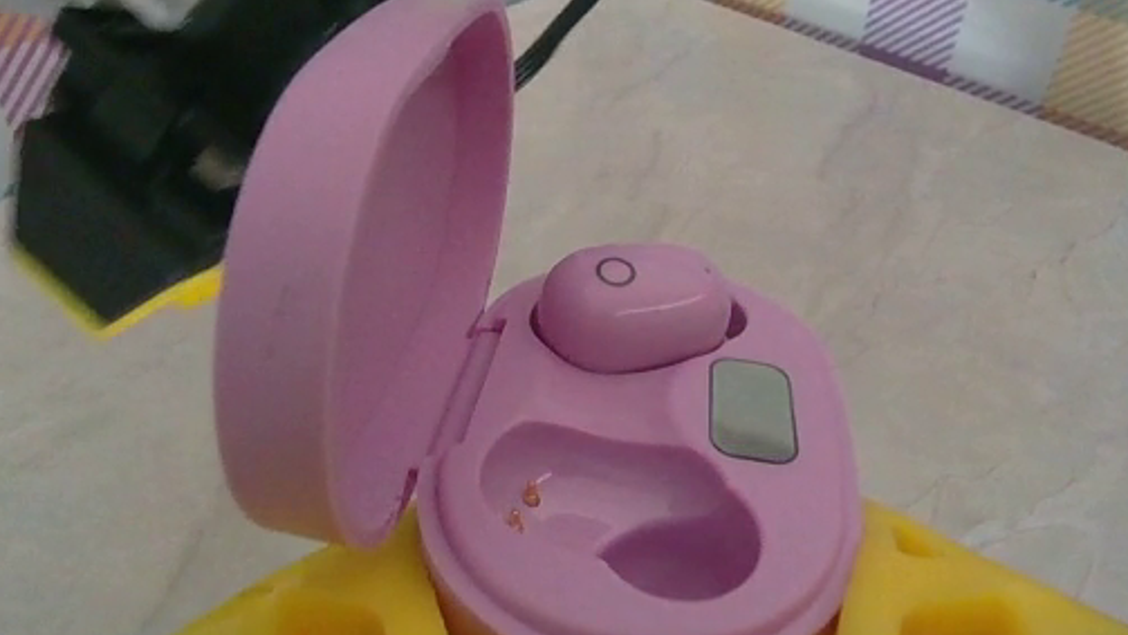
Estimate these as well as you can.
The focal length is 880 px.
If a wiper moved leftward across the whole photo, which would it pass later, the lid or the small purple earbud @ (629, 308)?
Answer:
the lid
Would pulling the lid toward the small purple earbud @ (629, 308) mean dragging it to the left in the image?
Answer:
no
